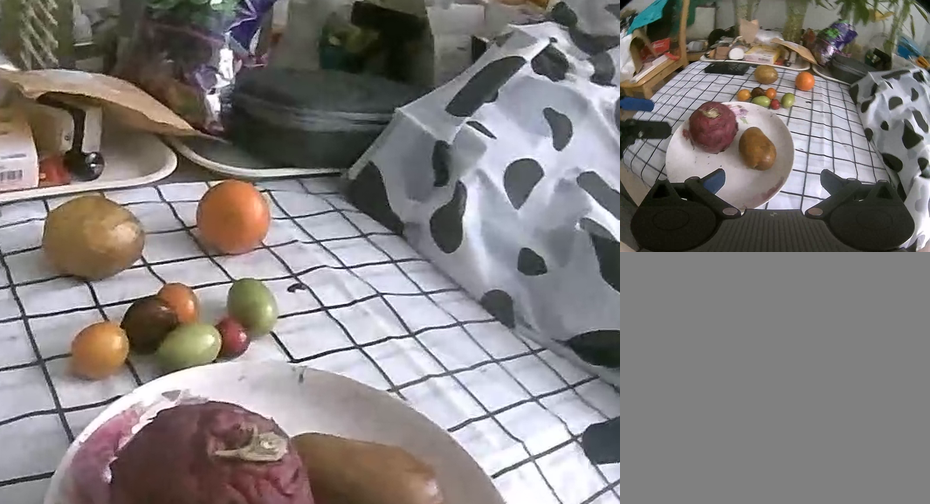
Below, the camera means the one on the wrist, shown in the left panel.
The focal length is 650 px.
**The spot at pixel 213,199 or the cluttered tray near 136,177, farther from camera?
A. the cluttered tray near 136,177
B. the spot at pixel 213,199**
A

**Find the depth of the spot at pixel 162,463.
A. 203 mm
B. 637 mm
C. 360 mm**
A

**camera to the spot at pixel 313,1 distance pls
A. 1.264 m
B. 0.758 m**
B

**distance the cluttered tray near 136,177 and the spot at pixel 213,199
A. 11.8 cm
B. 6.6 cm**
A

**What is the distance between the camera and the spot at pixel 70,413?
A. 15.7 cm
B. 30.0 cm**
B

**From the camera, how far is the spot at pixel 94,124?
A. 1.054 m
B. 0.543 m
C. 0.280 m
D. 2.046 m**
B

